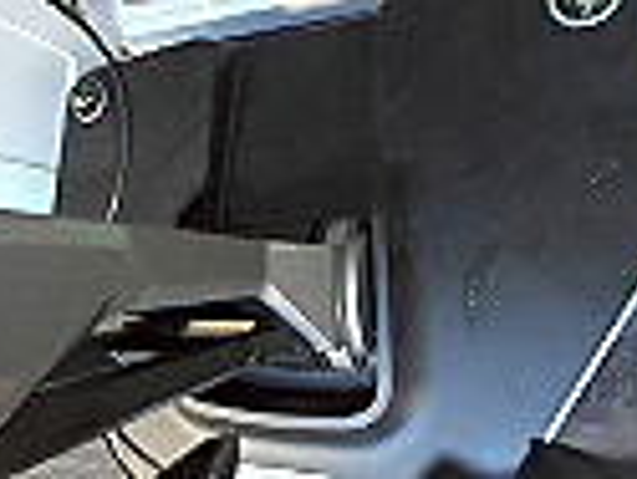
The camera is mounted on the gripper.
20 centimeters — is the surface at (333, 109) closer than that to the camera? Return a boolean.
false
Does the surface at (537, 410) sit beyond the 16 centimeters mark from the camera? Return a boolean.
true
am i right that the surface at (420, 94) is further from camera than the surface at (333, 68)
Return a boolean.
false
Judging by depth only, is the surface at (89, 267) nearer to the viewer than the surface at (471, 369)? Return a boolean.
true
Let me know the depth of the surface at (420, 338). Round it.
about 39 centimeters
